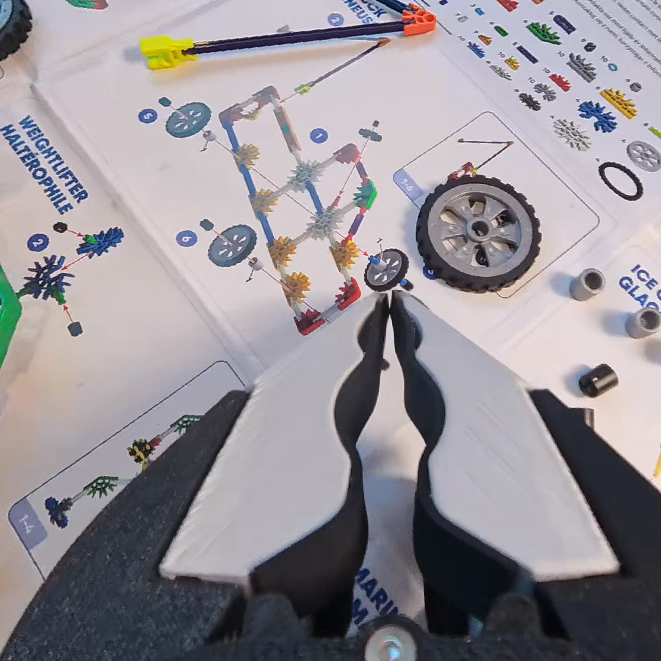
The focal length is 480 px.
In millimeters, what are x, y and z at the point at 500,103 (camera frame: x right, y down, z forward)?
(72, -93, 190)

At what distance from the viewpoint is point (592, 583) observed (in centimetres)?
5.7

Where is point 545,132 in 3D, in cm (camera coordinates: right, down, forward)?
(8.9, -8.0, 18.4)

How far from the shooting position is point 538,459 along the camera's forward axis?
7.5cm

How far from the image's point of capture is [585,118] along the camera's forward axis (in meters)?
0.19

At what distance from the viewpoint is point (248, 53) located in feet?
0.67

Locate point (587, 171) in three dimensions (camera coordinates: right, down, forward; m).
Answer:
(0.104, -0.063, 0.178)

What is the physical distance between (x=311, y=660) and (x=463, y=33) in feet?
0.76

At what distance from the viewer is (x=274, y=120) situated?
0.19 meters

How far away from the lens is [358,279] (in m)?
0.17

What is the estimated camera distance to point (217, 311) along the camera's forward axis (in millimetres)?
168

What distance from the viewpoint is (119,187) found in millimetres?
185

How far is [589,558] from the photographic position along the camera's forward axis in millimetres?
59
